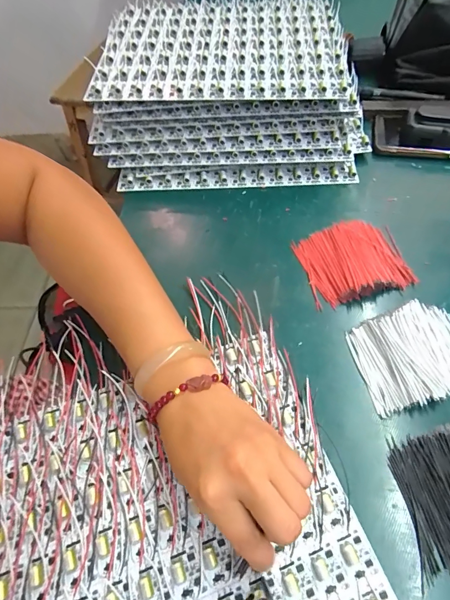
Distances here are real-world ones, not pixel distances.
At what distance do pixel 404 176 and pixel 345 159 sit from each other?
7.8cm

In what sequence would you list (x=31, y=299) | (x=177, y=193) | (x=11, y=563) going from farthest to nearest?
(x=31, y=299) > (x=177, y=193) > (x=11, y=563)

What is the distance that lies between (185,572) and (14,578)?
117mm

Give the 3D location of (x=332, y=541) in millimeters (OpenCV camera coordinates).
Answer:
(78, 173, 232)

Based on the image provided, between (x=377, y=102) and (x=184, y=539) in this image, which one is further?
(x=377, y=102)

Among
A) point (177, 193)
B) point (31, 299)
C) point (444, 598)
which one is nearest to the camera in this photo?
point (444, 598)

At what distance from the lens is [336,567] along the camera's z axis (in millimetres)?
222

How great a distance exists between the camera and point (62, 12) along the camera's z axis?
1.23 metres

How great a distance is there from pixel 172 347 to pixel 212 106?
30.9 cm

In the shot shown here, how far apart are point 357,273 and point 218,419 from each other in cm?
20.5

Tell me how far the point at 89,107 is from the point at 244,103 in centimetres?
78.8

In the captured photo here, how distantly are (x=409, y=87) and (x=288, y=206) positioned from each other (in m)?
0.27

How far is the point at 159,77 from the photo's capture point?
461 millimetres

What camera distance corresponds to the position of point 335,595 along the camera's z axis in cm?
21.3

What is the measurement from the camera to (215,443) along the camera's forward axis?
0.21 m

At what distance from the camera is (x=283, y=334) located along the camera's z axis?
1.106 ft

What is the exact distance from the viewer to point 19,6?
1.26m

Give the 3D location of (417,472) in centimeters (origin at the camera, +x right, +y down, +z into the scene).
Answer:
(14.8, 13.3, 24.8)

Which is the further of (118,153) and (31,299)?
(31,299)

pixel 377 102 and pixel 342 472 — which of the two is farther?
pixel 377 102

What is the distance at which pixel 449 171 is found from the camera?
0.45 metres

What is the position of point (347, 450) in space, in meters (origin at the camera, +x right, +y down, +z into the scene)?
(0.098, 0.121, 0.266)

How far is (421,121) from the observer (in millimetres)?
450
